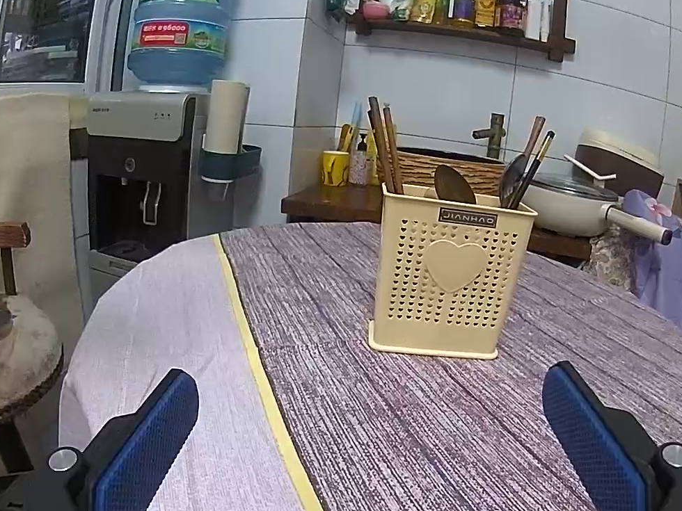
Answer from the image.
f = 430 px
How wide must the gripper open to fit around the basket seen at (451, 261)? (in inches) Digits only.
=> 5.1
Checking: how far is the basket seen at (451, 261) from my camera right now? (in inches) Digits only.
=> 14.8
